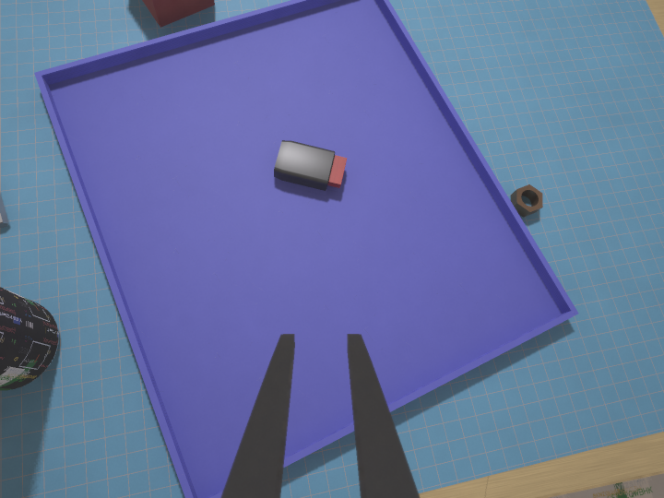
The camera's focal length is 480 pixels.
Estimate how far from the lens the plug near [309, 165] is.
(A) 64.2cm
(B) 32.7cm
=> (B) 32.7cm
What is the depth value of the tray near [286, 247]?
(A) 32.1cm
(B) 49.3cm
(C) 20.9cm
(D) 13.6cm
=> (A) 32.1cm
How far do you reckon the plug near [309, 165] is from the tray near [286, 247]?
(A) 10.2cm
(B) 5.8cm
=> (B) 5.8cm
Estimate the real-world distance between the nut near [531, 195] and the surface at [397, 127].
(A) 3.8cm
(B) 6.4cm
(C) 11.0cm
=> (C) 11.0cm
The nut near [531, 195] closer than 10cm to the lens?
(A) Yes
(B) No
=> (B) No
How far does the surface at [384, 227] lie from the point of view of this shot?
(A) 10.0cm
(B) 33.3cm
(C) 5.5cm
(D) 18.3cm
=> (B) 33.3cm
